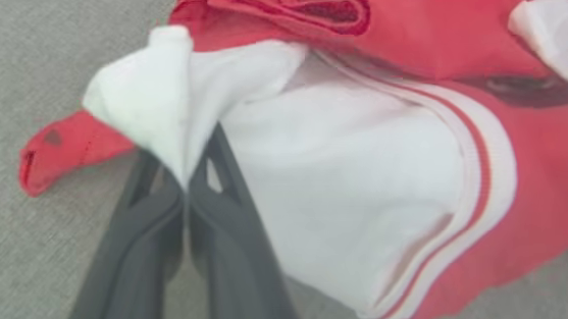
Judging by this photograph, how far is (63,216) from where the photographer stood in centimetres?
21.9

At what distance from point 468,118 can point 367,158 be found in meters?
0.036

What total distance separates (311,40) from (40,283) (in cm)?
15.1

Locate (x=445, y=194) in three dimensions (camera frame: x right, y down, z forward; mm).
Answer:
(42, 9, 142)

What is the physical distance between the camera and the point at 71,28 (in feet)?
0.851

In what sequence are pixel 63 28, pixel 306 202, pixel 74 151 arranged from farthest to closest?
pixel 63 28 > pixel 74 151 > pixel 306 202

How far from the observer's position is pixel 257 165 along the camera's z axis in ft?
0.400

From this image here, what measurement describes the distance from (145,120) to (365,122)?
0.227 feet

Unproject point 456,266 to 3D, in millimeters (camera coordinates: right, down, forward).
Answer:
(48, 30, 157)

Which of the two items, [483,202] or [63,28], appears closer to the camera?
[483,202]

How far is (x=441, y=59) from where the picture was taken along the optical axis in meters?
0.185

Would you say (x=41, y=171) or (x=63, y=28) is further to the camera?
(x=63, y=28)

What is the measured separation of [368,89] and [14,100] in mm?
186

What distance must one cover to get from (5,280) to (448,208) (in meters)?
0.179

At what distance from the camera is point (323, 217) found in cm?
13.3

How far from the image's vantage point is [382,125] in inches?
5.53

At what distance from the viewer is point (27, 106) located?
0.787ft

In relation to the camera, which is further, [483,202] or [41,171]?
[41,171]

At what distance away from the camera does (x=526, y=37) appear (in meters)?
0.213

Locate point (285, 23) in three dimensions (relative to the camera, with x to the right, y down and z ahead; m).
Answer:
(0.000, -0.046, 0.170)

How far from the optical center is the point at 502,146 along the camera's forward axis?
0.149m

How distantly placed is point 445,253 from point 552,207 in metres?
0.040

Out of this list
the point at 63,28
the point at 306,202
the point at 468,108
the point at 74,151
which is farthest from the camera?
the point at 63,28
